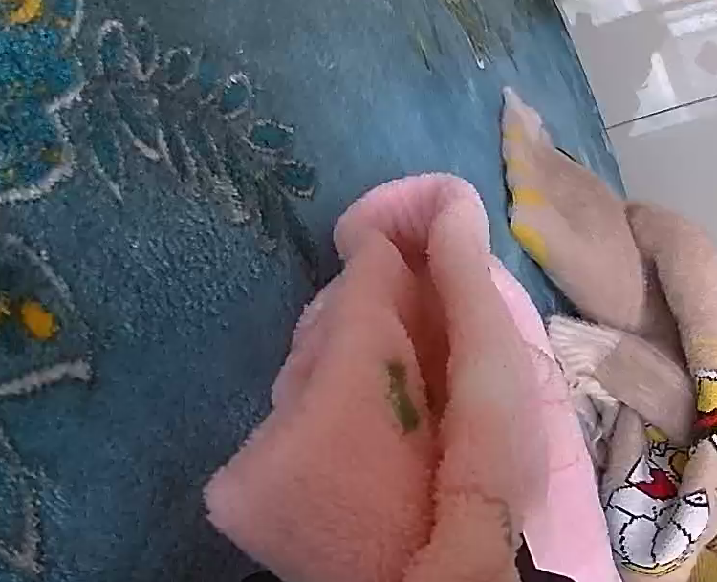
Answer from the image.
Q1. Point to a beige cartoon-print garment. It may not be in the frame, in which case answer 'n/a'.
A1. (661, 366)

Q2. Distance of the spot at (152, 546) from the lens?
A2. 0.10 m.

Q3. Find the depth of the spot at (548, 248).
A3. 0.40 m.

